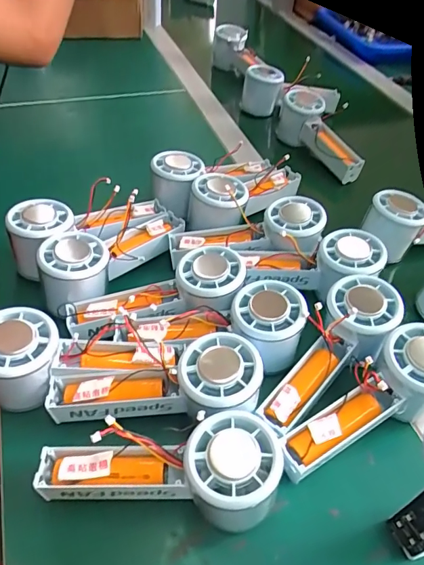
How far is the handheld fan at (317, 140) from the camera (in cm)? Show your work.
Endpoints: (290, 84), (345, 185)
True span ≈ 15.3 cm
Apparent span = sqrt((345 - 290)^2 + (185 - 84)^2) = 115 px
Focal length ≈ 450 px
Distance = focal length * true span / apparent span = 450 * 15.3 / 115 = 59.9 cm
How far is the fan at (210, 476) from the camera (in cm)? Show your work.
Endpoints: (42, 448), (277, 487)
True span ≈ 15.4 cm
Apparent span = sqrt((277 - 42)^2 + (487 - 448)^2) = 238 px
Distance = focal length * true span / apparent span = 450 * 15.4 / 238 = 29.1 cm
